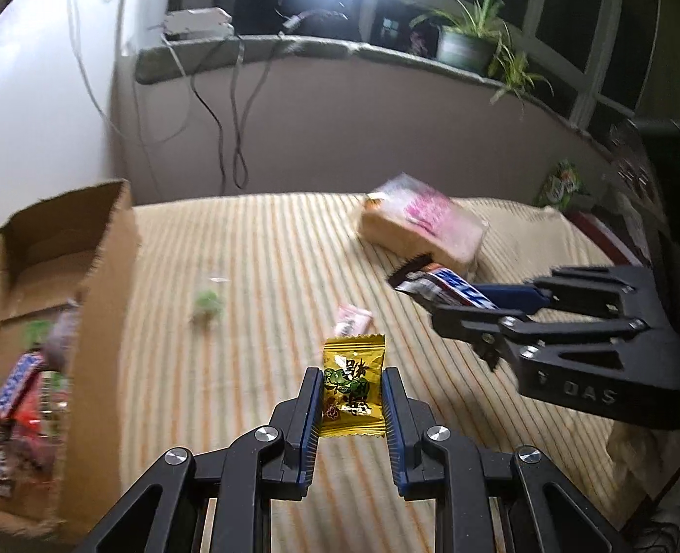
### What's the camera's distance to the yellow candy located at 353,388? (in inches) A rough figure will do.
4

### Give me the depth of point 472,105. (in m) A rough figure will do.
0.59

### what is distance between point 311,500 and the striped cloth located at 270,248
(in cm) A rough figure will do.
19

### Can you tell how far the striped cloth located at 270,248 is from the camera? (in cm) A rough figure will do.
25

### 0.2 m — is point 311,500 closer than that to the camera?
yes

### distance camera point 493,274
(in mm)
272

